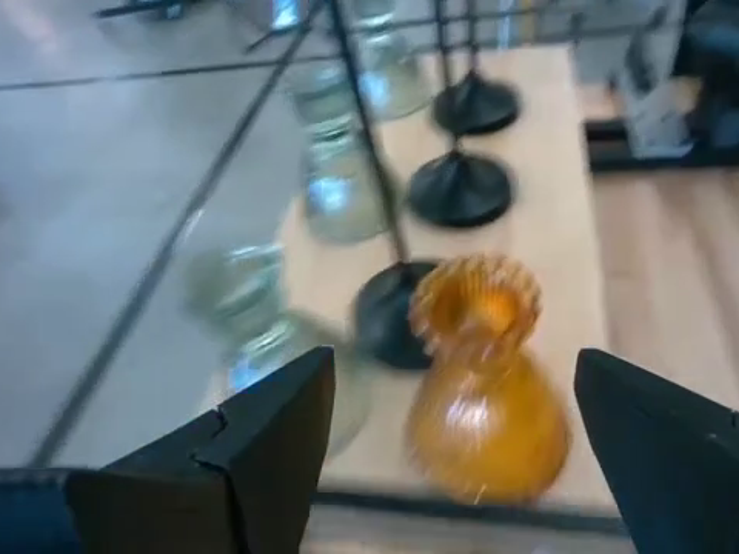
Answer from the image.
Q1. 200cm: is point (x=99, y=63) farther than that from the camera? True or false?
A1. true

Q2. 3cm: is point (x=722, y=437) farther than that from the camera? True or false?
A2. true

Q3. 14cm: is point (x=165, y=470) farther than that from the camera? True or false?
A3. false

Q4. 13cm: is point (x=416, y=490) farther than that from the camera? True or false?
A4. true

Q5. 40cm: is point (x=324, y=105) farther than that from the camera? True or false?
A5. false

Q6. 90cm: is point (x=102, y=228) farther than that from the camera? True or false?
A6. true

